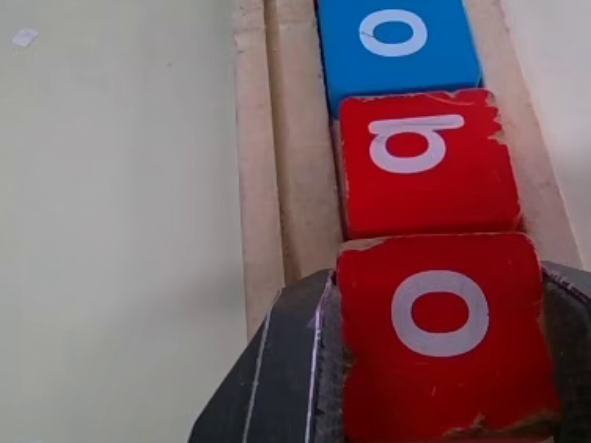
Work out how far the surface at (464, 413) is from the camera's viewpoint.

7.9 cm

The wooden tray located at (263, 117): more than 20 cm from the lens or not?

No

